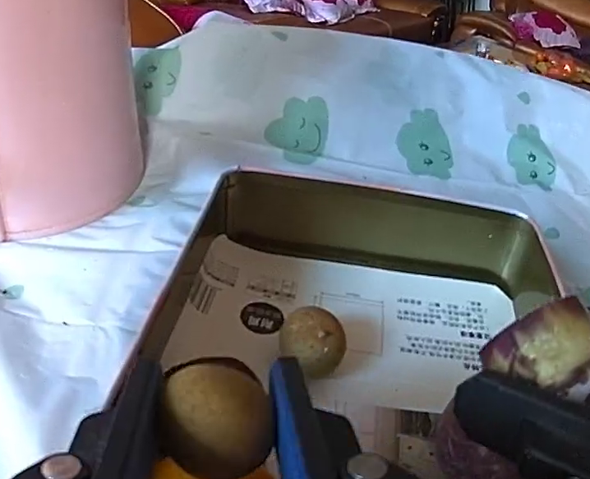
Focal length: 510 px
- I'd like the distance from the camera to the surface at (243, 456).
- Around 9.9 cm
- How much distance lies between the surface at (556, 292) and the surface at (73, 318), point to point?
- Around 20.1 cm
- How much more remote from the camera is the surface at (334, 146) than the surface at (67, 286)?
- Around 13.8 cm
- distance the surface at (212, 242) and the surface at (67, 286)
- Around 7.2 cm
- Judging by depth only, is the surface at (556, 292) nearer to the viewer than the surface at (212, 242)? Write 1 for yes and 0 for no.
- 1
